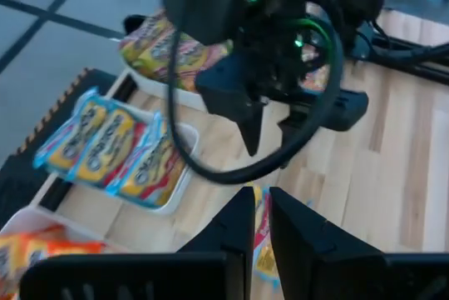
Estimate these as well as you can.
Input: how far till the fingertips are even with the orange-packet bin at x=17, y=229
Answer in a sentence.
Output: The forward offset of the orange-packet bin at x=17, y=229 from the gripper's fingertips along the gripper's pointing direction is 19.5 centimetres.
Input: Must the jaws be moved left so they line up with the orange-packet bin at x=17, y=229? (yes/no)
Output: yes
